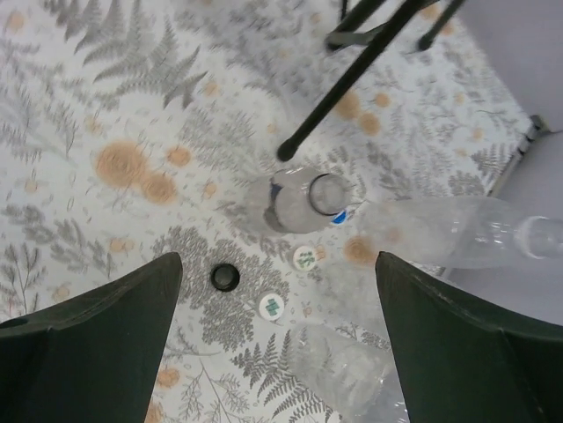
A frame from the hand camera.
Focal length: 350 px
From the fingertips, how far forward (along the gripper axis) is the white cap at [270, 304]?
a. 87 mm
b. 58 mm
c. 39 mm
a. 87 mm
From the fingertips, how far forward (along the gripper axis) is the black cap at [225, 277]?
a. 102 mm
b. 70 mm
a. 102 mm
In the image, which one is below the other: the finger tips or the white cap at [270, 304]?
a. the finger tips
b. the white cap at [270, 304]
b. the white cap at [270, 304]
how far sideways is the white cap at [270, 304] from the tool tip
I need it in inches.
0.4 in to the left
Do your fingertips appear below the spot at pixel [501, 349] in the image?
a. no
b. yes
a. no
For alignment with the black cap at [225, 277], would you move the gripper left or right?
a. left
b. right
a. left
